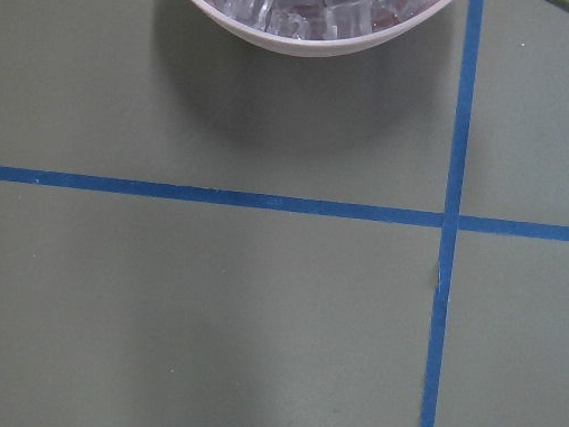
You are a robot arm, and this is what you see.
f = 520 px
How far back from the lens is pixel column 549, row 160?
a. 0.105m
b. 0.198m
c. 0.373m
c
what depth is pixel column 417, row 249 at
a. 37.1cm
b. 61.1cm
a
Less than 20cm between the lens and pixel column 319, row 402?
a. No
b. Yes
a
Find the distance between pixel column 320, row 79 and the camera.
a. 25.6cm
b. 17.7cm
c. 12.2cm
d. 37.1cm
d
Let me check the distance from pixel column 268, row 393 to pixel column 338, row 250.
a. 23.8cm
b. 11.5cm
b
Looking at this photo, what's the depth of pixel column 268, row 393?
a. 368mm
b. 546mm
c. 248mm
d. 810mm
a
